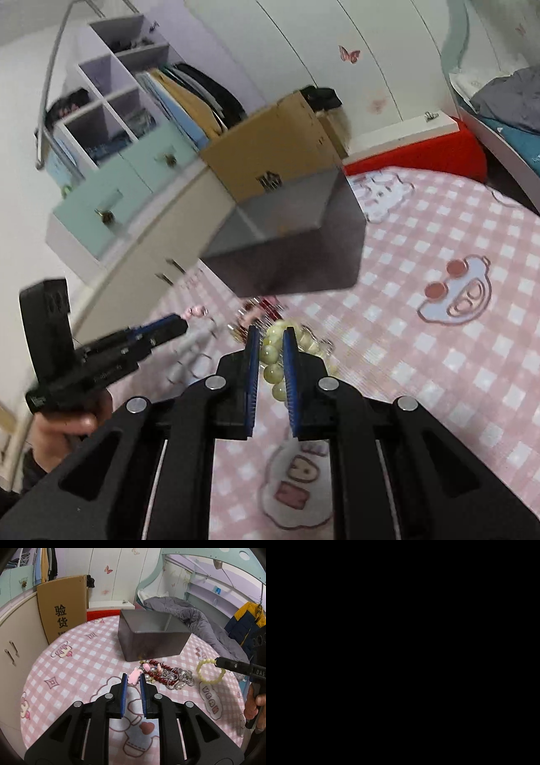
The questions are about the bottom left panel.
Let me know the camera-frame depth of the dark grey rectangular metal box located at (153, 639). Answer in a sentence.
The depth of the dark grey rectangular metal box located at (153, 639) is 17 cm.

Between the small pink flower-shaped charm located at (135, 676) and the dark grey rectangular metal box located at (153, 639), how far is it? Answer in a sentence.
A straight line from the dark grey rectangular metal box located at (153, 639) to the small pink flower-shaped charm located at (135, 676) would be 7 cm long.

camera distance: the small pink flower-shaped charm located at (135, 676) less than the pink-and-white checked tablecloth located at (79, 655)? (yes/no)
yes

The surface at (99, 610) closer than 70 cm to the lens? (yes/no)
no

